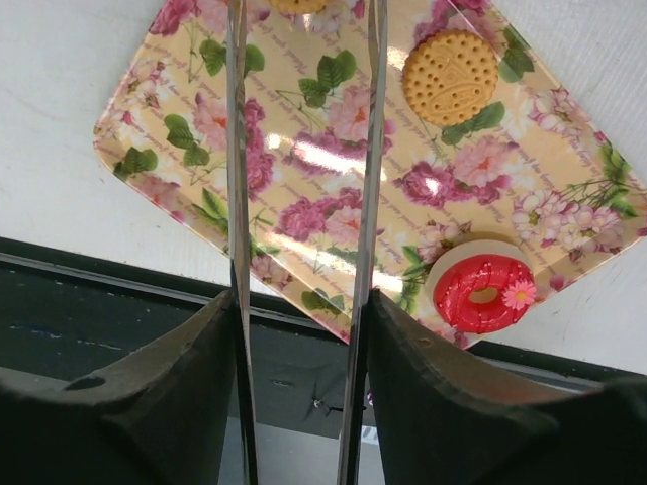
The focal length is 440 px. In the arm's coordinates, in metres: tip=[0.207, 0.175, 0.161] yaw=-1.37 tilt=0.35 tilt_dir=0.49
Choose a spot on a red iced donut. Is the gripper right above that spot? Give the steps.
Red iced donut: pixel (482, 293)
Where the gripper would land: (326, 156)
Offset right in the picture ≈ 0.106 m
Offset up in the picture ≈ -0.084 m
Picture right, in the arm's axes = (cos(yaw), sin(yaw)) = (cos(-1.37), sin(-1.37)) = (0.199, -0.980)
Picture up, in the arm's axes = (-sin(yaw), cos(yaw)) = (0.980, 0.199)
Move = offset right × picture right + offset up × picture up = 0.106 × (0.199, -0.980) + (-0.084) × (0.980, 0.199) = (-0.061, -0.121) m
Target = tip + move = (0.207, 0.175) + (-0.061, -0.121) = (0.146, 0.054) m
Length of the move = √((-0.061)² + (-0.121)²) = 0.136 m
Lined up (within 0.02 m)? 0.136 ≥ 0.02, so no
